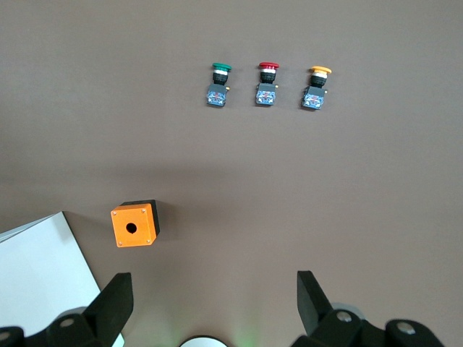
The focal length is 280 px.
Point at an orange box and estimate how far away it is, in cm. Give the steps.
Position in the image: (135, 224)
Edges: (133, 202), (137, 245)
Size in the image = √((137 - 133)² + (245 - 202)²) = 43 px
Actual size ≈ 8.9 cm
Distance = focal length · actual size / size in the image = 280 · 8.9 / 43 = 58.0 cm
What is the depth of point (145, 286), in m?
0.650
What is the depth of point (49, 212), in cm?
62.0
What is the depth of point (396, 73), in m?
0.549
